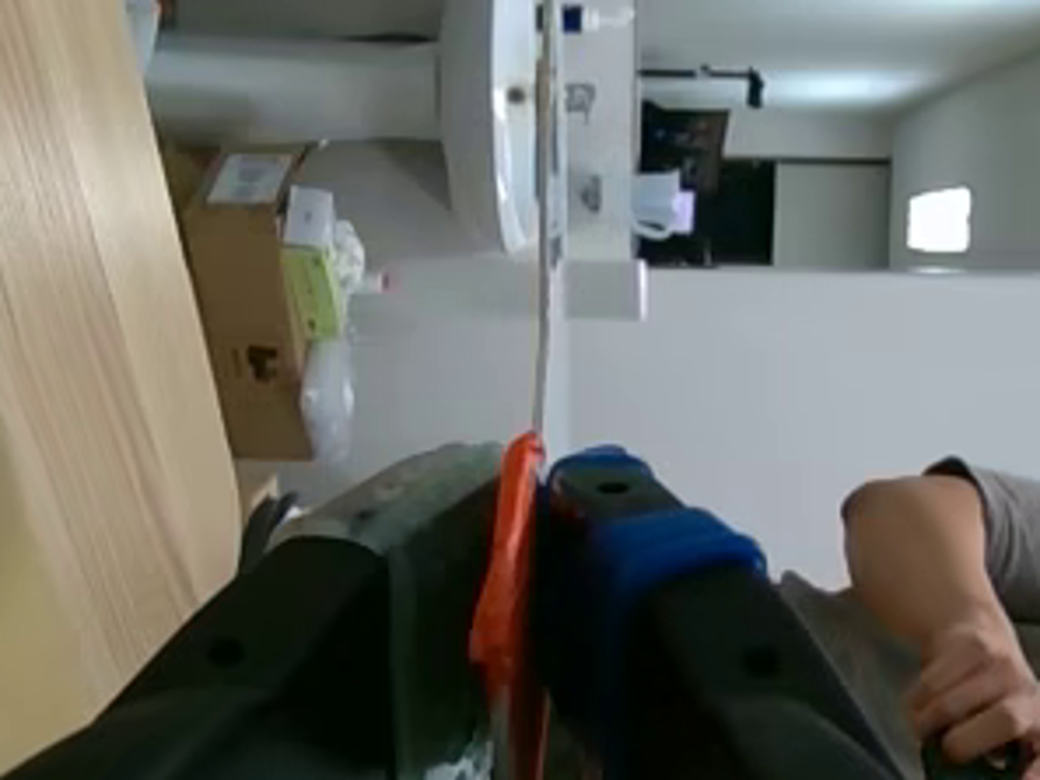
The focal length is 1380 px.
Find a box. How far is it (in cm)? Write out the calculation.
Position in the image: (232, 197)
Edge pixels: (236, 152), (239, 456)
Size in the image = √((239 − 236)² + (456 − 152)²) = 304 px
Real size ≈ 47.5 cm
Distance from the camera = focal length × real size / size in the image = 1380 × 47.5 / 304 = 215.6 cm
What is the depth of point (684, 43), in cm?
260.2
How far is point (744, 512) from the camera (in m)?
2.508
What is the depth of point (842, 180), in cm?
263.2
